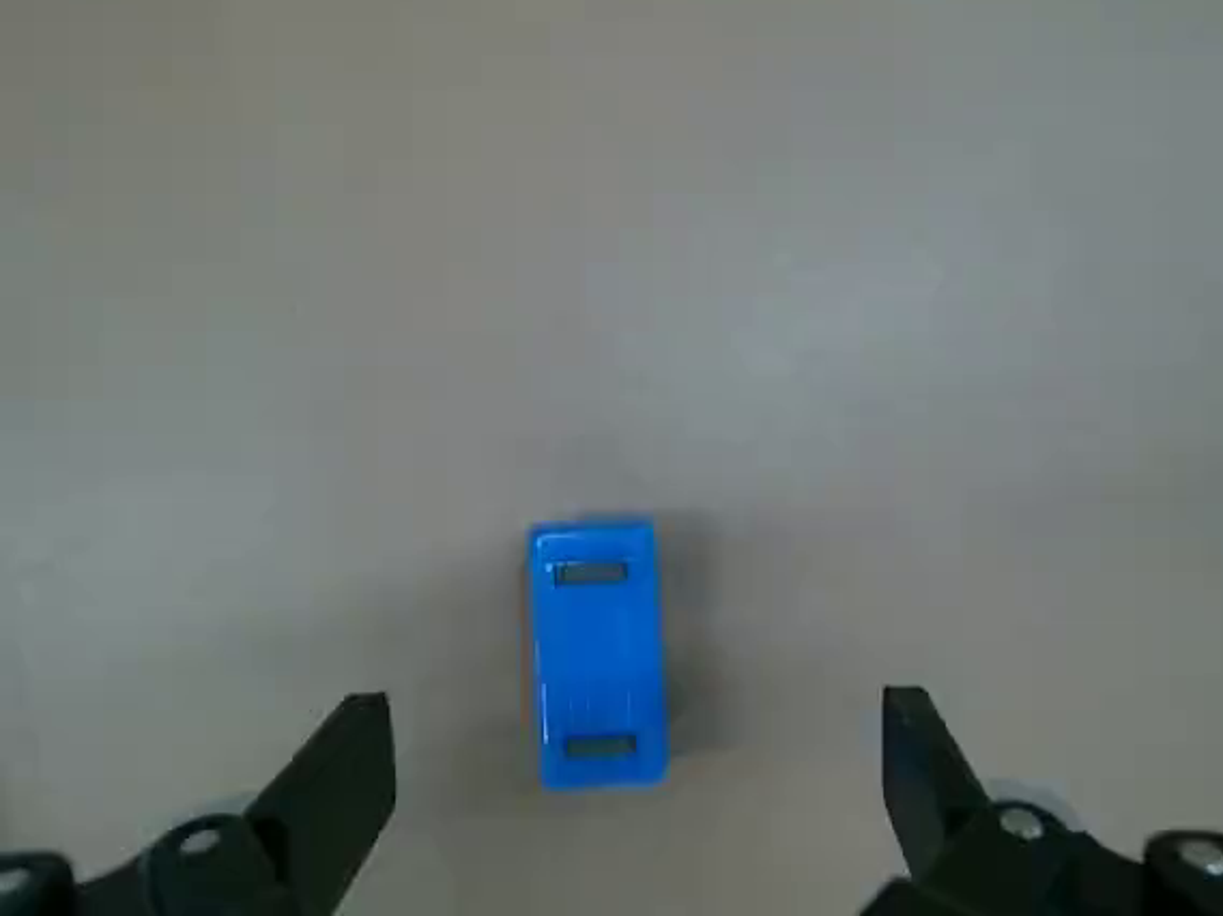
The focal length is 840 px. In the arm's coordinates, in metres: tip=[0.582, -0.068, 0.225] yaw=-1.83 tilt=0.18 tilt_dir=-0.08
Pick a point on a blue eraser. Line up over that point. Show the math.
Blue eraser: pixel (594, 573)
Going straight down, the gripper lands at: (690, 554)
Error right in the image ≈ -0.039 m
Error up in the image ≈ -0.003 m
Image right, in the arm's axes = (cos(yaw), sin(yaw)) = (cos(-1.83), sin(-1.83)) = (-0.256, -0.967)
Image up, in the arm's axes = (-sin(yaw), cos(yaw)) = (0.967, -0.256)
Move = error right × image right + error up × image up = -0.039 × (-0.256, -0.967) + (-0.003) × (0.967, -0.256) = (0.007, 0.038) m
Goal = tip + move = (0.582, -0.068) + (0.007, 0.038) = (0.589, -0.030) m
Distance to move = √(0.007² + 0.038²) = 0.039 m
Lined up before moving (within 0.02 m)? 0.039 ≥ 0.02, so no
